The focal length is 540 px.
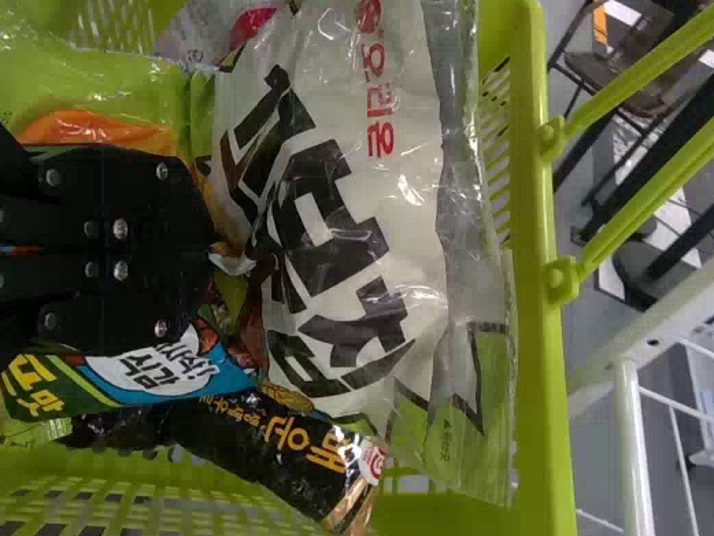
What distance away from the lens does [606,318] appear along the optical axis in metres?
1.803

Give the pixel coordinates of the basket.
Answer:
(542,332)

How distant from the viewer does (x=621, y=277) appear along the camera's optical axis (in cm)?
195.4

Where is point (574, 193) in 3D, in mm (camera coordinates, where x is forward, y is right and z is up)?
(2249, 936, 319)

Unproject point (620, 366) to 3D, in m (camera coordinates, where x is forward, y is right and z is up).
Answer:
(0.270, 0.135, -0.051)

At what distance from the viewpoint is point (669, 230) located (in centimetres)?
227.2

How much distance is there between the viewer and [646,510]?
220 millimetres

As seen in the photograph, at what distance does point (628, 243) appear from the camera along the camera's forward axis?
207.9 centimetres

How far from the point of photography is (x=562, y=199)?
7.221ft

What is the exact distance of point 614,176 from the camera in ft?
7.807

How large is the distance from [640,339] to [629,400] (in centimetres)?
3.1

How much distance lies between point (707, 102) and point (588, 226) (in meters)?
0.632

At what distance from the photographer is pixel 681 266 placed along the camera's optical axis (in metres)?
2.092
